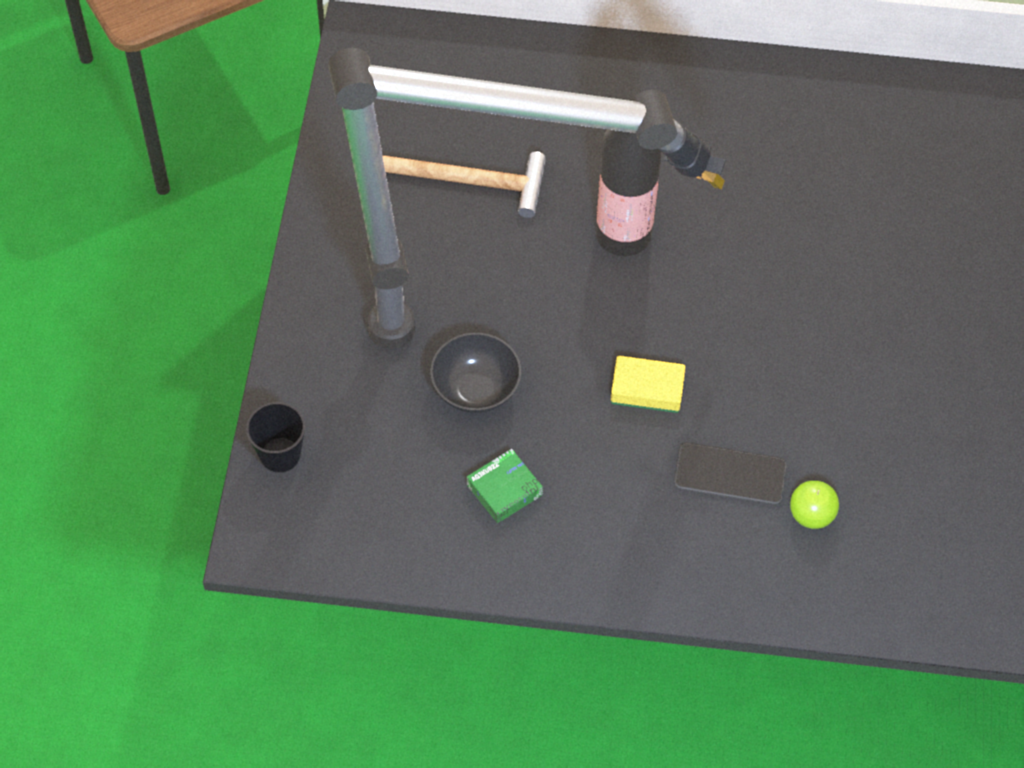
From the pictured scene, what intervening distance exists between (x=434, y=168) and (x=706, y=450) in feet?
2.11

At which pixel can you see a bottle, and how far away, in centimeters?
(626, 194), 307.8 centimeters

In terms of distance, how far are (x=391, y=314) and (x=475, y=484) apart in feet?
0.96

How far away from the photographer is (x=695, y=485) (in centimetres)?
300.0

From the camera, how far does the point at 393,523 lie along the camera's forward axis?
9.747ft

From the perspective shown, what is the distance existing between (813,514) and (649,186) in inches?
21.60

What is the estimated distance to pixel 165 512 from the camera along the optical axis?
12.195ft

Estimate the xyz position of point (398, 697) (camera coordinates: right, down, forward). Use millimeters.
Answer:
(-194, 537, 3539)

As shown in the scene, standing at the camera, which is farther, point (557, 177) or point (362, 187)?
point (557, 177)

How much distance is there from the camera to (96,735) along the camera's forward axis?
11.473ft

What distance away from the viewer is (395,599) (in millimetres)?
2909

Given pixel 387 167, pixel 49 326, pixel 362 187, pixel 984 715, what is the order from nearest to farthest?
pixel 362 187 → pixel 387 167 → pixel 984 715 → pixel 49 326

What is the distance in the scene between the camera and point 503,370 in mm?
3088

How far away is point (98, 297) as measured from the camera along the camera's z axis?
3954 millimetres

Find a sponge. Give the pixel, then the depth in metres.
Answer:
(648, 384), 3.058 metres

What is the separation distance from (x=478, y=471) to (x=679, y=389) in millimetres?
326

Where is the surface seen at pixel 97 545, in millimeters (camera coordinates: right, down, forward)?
(-738, 288, 3681)

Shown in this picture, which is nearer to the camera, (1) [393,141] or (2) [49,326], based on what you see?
(1) [393,141]

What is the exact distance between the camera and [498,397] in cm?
307.2
